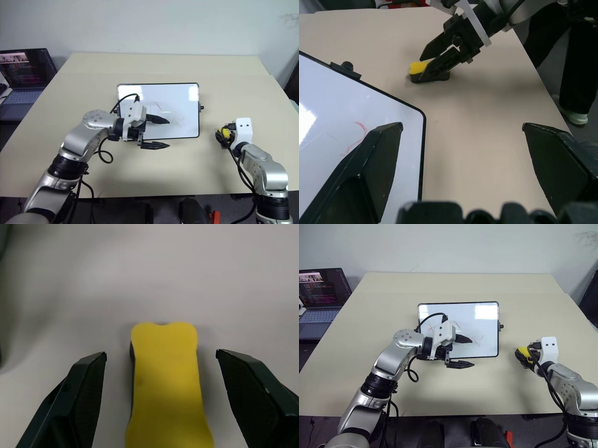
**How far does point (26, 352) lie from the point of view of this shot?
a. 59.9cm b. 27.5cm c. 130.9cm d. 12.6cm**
d

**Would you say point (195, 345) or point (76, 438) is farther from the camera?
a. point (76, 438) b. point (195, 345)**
b

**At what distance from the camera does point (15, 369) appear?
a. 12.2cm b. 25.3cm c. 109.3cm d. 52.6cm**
a

